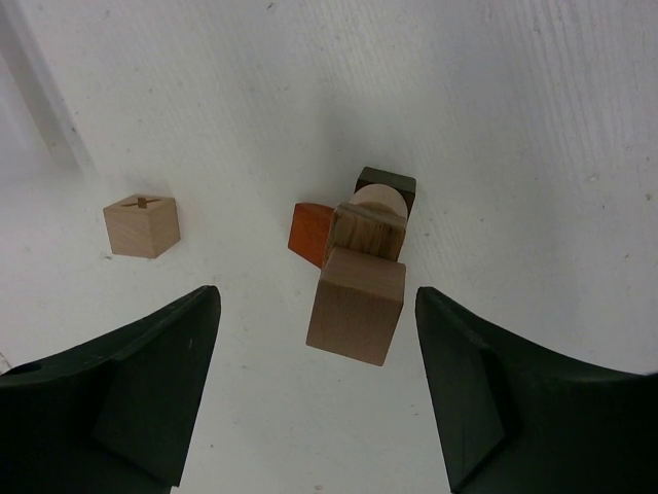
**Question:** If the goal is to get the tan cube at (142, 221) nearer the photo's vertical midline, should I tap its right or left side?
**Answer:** Left

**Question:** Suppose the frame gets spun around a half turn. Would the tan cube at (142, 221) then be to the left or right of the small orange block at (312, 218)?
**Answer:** Right

